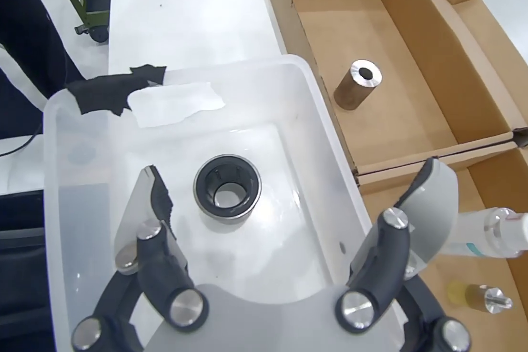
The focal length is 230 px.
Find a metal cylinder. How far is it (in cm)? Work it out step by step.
Position in the image: (357, 84)
Edges: (337, 103), (375, 64)
Apparent size = √((375 - 337)² + (103 - 64)²) = 54 px
Actual size ≈ 6.3 cm
Depth = focal length · actual size / apparent size = 230 · 6.3 / 54 = 26.8 cm
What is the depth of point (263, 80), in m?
0.203
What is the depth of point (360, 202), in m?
0.155
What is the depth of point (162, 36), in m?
0.303
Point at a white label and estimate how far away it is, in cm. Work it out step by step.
Position in the image: (177, 103)
Edges: (131, 110), (219, 96)
Apparent size = √((219 - 131)² + (110 - 96)²) = 89 px
Actual size ≈ 7.2 cm
Depth = focal length · actual size / apparent size = 230 · 7.2 / 89 = 18.6 cm
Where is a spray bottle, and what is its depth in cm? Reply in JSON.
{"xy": [510, 230], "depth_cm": 15.3}
